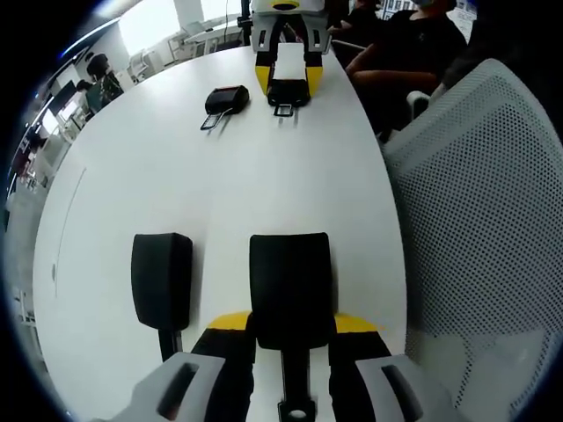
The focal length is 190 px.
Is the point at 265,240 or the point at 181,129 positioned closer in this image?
the point at 265,240

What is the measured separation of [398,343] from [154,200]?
0.270 m

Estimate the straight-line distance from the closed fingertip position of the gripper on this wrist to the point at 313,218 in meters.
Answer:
0.074

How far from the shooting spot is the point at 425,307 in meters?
0.131

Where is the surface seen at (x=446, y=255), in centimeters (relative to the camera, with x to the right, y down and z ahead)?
(13.6, 2.6, 11.9)

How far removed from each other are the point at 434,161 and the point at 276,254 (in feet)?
0.538

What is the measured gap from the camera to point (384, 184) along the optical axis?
16.1 cm

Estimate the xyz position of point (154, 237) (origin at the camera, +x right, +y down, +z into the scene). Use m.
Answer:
(-0.102, 0.009, 0.112)

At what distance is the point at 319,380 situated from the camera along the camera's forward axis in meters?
0.104

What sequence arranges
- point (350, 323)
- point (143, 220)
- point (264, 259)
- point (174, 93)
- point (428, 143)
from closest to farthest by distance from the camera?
point (350, 323)
point (264, 259)
point (428, 143)
point (143, 220)
point (174, 93)

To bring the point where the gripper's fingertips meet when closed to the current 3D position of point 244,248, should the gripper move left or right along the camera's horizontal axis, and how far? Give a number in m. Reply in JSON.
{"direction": "left", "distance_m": 0.040}

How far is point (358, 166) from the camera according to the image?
0.552 ft

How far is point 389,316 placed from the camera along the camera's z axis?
12.0 cm

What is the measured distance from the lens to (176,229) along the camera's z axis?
149 mm

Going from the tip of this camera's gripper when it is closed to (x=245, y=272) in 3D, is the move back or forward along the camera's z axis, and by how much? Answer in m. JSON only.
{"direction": "forward", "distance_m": 0.020}

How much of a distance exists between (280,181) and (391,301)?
0.140 metres

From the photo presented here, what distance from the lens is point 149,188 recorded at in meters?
0.166

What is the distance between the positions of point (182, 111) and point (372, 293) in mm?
342

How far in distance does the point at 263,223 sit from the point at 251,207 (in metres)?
0.018

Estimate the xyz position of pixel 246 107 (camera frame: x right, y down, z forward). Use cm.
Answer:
(-5.8, -15.6, 20.7)

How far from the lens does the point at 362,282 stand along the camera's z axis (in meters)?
0.131

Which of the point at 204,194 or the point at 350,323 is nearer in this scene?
the point at 350,323

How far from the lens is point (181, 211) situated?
154mm

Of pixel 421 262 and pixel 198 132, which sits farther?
pixel 198 132

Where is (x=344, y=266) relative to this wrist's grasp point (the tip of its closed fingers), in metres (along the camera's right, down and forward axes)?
(0.038, -0.027, 0.020)

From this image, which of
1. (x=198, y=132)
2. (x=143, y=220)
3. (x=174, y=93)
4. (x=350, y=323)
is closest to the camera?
(x=350, y=323)

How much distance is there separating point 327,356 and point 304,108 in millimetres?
262
